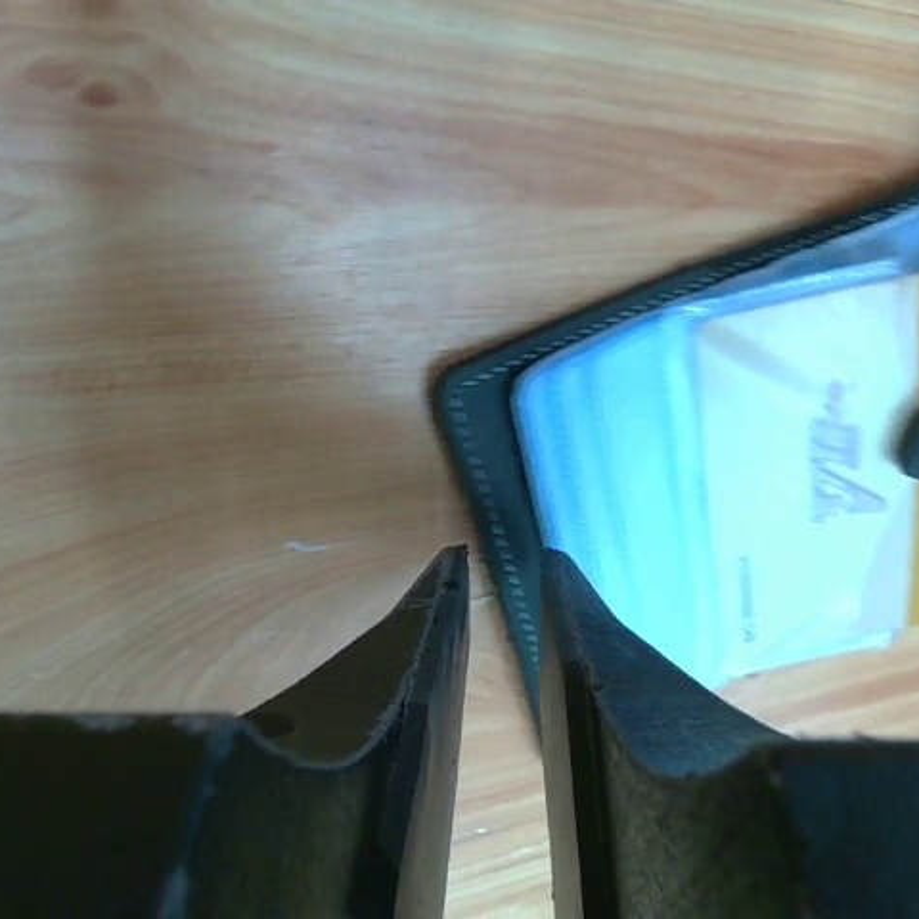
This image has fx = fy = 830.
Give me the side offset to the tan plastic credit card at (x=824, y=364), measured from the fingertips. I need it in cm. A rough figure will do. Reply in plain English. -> The side offset from the fingertips to the tan plastic credit card at (x=824, y=364) works out to 6 centimetres to the right.
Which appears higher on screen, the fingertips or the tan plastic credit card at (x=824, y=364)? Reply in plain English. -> In the photo, the tan plastic credit card at (x=824, y=364) appears higher than the fingertips.
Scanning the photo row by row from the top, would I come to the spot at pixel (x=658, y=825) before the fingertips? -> No.
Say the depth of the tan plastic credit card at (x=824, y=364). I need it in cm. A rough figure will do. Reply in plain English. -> Relative to the camera, the tan plastic credit card at (x=824, y=364) sits at a depth of 16 centimetres.
